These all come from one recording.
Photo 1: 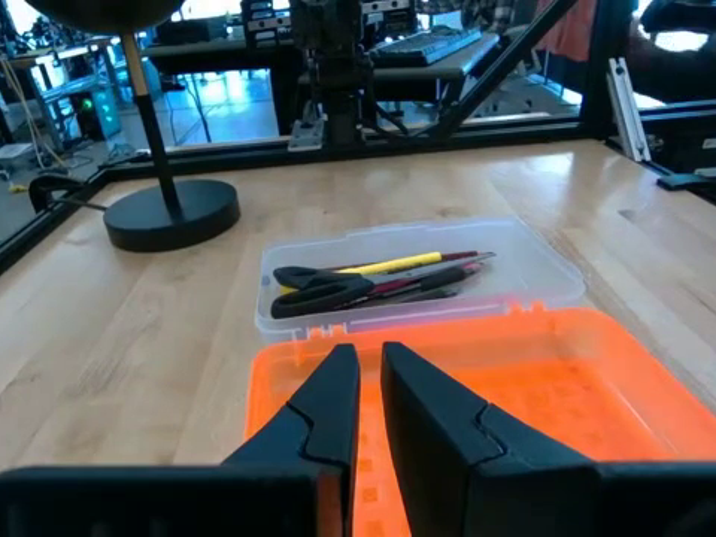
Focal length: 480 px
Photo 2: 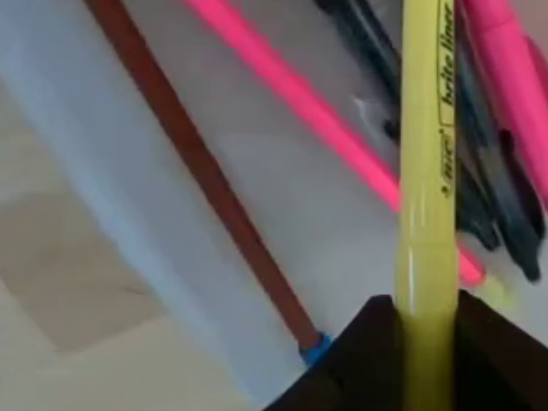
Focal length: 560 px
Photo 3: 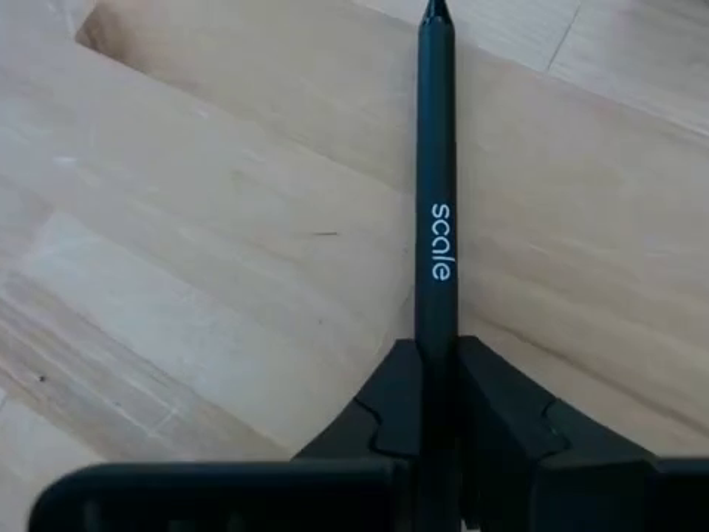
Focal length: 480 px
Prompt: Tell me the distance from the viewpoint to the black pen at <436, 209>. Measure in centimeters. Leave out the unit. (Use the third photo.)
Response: 7.3

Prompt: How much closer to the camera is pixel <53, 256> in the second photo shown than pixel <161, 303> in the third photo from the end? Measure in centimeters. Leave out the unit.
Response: 25.0

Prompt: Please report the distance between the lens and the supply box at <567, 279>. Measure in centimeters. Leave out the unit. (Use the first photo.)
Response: 40.0

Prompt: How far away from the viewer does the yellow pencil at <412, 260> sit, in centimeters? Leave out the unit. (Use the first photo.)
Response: 40.6

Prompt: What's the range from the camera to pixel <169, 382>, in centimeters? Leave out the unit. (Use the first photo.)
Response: 32.1

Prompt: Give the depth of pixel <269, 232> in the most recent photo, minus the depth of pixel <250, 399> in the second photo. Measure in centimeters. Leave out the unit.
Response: -10.8

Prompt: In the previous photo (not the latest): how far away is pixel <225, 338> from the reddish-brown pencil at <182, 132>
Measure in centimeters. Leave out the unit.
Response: 6.3

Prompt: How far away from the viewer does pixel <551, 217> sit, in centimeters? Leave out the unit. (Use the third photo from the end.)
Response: 50.7

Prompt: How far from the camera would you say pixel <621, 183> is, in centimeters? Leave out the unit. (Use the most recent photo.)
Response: 7.4

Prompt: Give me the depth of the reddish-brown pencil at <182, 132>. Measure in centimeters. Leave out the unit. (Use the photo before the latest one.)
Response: 14.5

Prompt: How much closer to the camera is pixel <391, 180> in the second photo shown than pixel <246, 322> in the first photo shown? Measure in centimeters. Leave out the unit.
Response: 22.3

